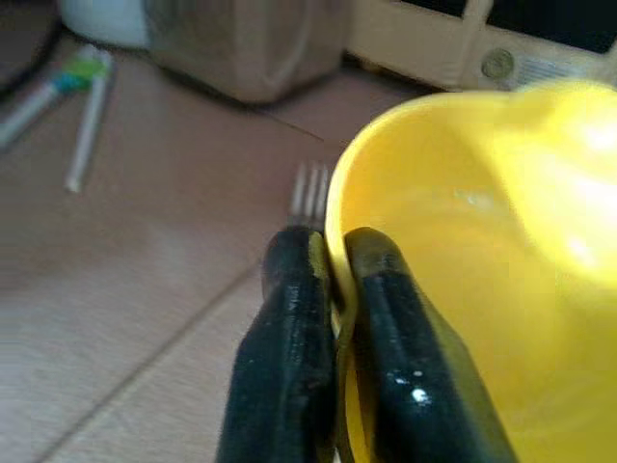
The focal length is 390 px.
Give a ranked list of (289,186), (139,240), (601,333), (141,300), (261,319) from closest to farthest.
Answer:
(261,319) → (601,333) → (141,300) → (139,240) → (289,186)

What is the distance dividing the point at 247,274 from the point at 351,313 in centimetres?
9.7

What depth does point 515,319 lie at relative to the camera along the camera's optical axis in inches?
5.53

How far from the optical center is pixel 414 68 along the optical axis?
0.909 ft

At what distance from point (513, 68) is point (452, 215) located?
0.15 m

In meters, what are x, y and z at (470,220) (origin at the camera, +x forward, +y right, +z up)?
(0.157, 0.065, 0.003)

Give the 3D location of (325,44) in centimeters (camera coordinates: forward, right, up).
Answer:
(26.3, 0.9, 12.5)

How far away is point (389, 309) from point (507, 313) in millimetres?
99

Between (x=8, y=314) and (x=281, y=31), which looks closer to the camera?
(x=8, y=314)

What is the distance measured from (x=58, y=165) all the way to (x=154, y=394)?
0.14m

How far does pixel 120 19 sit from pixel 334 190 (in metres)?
0.27

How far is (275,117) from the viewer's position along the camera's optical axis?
259 mm

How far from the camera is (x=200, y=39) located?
0.23 meters

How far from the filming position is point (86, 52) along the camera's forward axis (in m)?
0.28

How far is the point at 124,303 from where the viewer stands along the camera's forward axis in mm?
150

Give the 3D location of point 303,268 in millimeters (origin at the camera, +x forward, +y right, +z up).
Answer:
(75, -2, -8)

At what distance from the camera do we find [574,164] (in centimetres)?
14.4

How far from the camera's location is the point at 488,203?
15.7 centimetres

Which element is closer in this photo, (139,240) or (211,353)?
(211,353)

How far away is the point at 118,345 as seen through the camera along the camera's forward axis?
5.43 inches

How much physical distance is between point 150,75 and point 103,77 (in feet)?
0.10

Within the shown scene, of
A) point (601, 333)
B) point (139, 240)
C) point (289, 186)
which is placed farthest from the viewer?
point (289, 186)

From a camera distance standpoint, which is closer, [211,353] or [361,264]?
[361,264]
